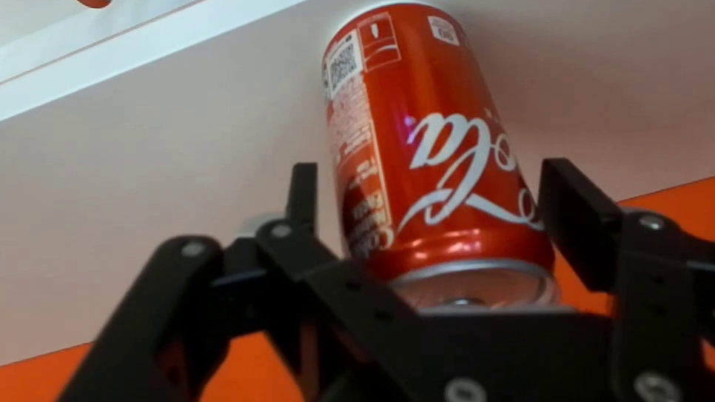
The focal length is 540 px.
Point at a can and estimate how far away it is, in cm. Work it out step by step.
Pixel: (418, 84)
Edge pixels: (337, 204), (508, 139)
Span in pixels = sqrt((508 - 337)^2 + (204 - 139)^2) = 183 px
Physical span: about 5.4 cm
Distance = focal length * physical span / span in pixels = 540 * 5.4 / 183 = 15.9 cm
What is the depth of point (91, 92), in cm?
21.2
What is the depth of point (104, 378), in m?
0.08
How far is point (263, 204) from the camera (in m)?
0.28
